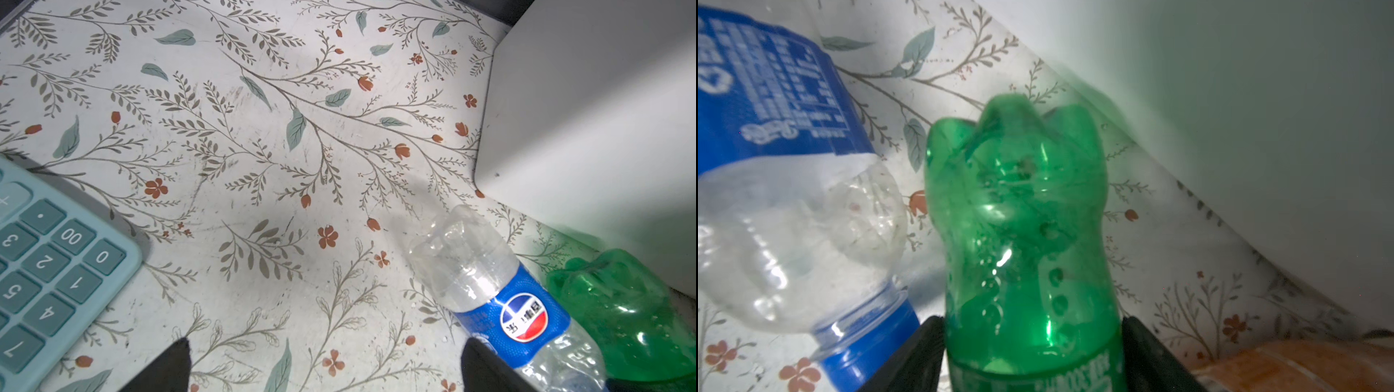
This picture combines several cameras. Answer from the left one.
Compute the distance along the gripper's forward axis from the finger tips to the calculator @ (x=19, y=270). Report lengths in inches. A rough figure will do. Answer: 2 inches.
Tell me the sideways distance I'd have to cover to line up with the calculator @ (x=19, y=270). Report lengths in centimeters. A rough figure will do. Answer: 16 centimeters left to line up with the calculator @ (x=19, y=270).
